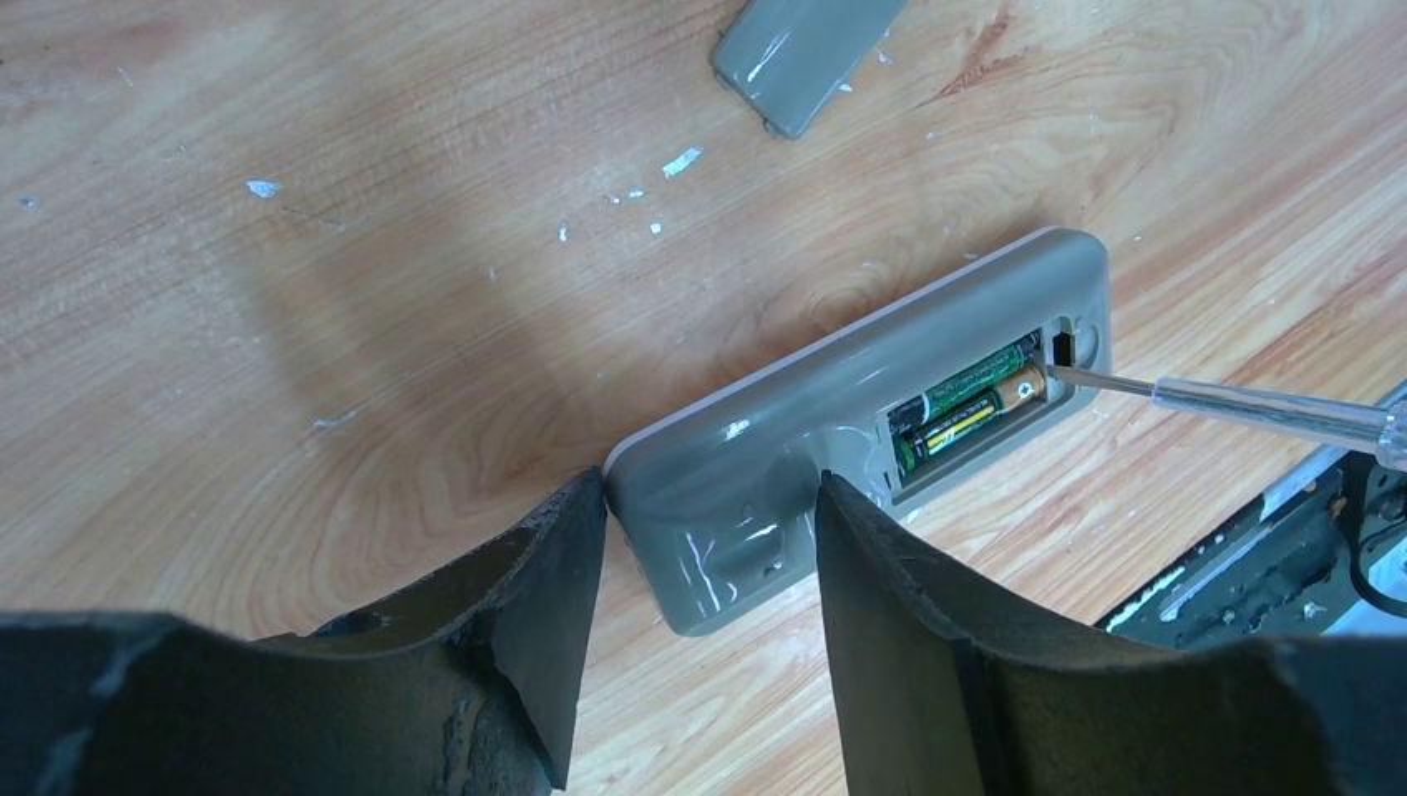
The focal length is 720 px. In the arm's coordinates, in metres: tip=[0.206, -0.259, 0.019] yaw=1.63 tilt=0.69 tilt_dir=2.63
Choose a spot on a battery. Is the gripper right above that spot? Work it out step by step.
Battery: at (921, 410)
Spot straight below the gripper: (709, 488)
Error right in the picture ~ 0.048 m
Error up in the picture ~ 0.013 m
Picture right, in the arm's axes = (cos(yaw), sin(yaw)) = (cos(1.63), sin(1.63)) = (-0.059, 0.998)
Picture up, in the arm's axes = (-sin(yaw), cos(yaw)) = (-0.998, -0.059)
Move = error right * picture right + error up * picture up = 0.048 * (-0.059, 0.998) + 0.013 * (-0.998, -0.059) = (-0.016, 0.047) m
Target = tip + move = (0.206, -0.259) + (-0.016, 0.047) = (0.190, -0.212) m
Length of the move = sqrt((-0.016)**2 + 0.047**2) = 0.050 m
Lined up (within 0.02 m)? 0.050 >= 0.02, so no
